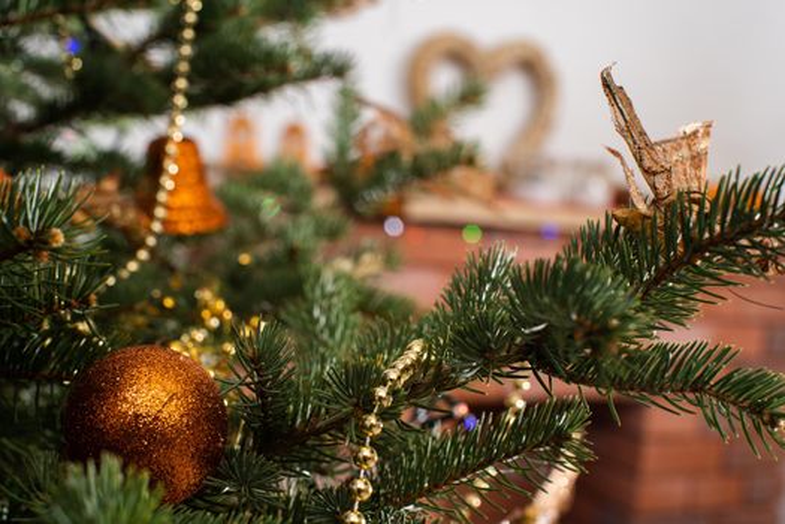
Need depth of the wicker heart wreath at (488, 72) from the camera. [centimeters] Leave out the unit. 210.3
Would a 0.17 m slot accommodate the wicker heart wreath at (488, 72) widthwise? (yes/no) no
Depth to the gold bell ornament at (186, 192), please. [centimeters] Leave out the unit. 76.3
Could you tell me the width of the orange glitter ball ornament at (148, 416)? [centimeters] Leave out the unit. 7.0
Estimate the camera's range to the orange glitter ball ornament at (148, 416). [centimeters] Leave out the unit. 50.6
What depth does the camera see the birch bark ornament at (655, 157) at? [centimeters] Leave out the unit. 51.3
